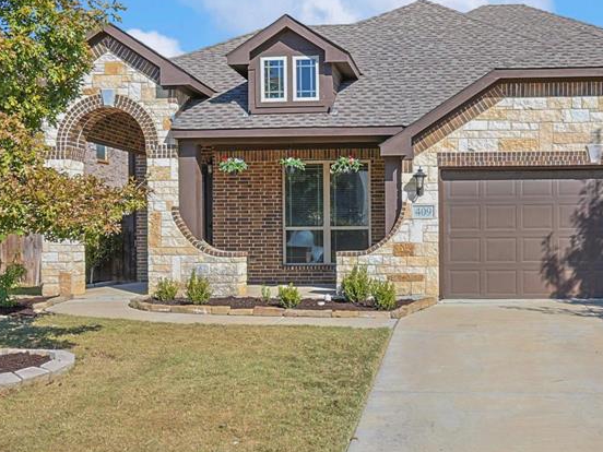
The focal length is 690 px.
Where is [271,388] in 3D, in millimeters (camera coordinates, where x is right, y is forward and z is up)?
(-270, 6944, -1581)

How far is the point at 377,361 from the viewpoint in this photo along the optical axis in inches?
317

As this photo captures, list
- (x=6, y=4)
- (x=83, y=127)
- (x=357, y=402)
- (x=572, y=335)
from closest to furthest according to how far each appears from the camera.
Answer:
(x=357, y=402)
(x=6, y=4)
(x=572, y=335)
(x=83, y=127)

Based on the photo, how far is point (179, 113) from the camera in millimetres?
14824

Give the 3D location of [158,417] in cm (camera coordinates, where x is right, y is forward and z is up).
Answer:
(-117, 614, -161)

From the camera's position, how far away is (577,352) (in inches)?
325

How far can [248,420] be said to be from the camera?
5947 millimetres

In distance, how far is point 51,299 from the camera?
1423 cm

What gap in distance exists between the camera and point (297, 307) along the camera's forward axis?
11.9 m

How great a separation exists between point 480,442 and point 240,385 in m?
2.62

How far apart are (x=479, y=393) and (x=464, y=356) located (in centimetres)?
162

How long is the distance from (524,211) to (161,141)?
7.49 m

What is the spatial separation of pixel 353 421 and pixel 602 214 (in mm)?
8659

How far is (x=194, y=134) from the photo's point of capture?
14.3 metres

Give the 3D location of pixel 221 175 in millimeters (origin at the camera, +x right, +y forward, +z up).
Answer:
(-1806, 16283, 1189)

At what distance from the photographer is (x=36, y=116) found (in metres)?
8.35

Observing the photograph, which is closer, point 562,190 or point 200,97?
point 562,190

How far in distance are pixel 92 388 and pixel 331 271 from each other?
8981 mm

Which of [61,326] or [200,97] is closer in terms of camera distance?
[61,326]

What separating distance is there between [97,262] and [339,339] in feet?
32.0

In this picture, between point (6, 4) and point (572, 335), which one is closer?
point (6, 4)

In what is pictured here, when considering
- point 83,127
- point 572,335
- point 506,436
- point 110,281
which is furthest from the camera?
point 110,281

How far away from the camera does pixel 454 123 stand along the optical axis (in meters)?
12.8
